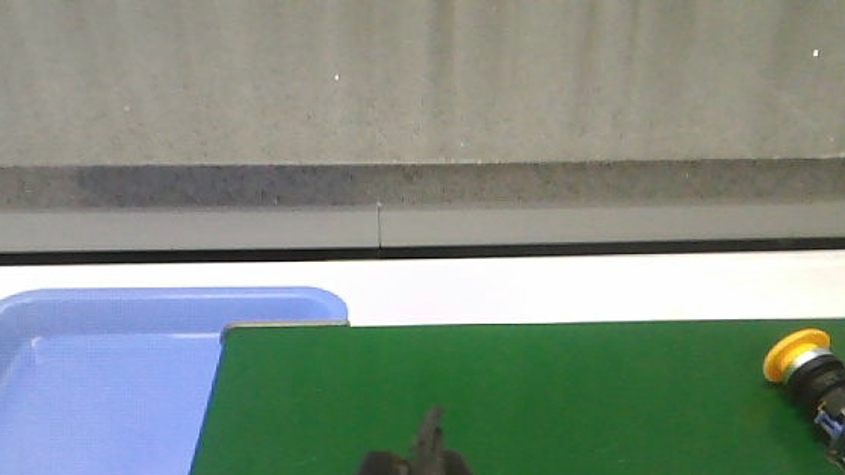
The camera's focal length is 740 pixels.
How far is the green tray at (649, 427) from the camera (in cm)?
38.8
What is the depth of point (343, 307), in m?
0.55
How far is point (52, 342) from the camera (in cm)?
54.9
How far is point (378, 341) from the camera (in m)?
0.46
